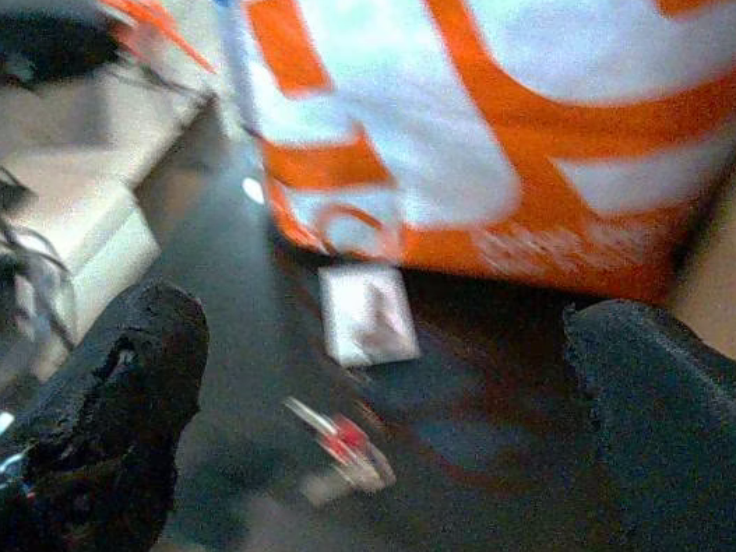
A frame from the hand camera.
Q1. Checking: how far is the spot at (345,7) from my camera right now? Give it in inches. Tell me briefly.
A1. The spot at (345,7) has a depth from the camera of 10.7 inches.

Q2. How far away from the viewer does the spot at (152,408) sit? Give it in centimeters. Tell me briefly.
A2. The estimated depth of the spot at (152,408) from the camera is 7.5 centimeters.

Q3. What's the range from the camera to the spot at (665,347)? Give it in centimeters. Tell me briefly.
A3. The range from the camera to the spot at (665,347) is 7.7 centimeters.

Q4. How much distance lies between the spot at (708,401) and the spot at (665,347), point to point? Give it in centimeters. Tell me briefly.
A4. Measured in 3D, the distance from the spot at (708,401) to the spot at (665,347) is 1.0 centimeters.

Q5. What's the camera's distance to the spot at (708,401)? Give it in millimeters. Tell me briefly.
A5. Looking through the camera, the spot at (708,401) is about 69 millimeters away.

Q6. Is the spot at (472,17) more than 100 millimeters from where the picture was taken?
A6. yes

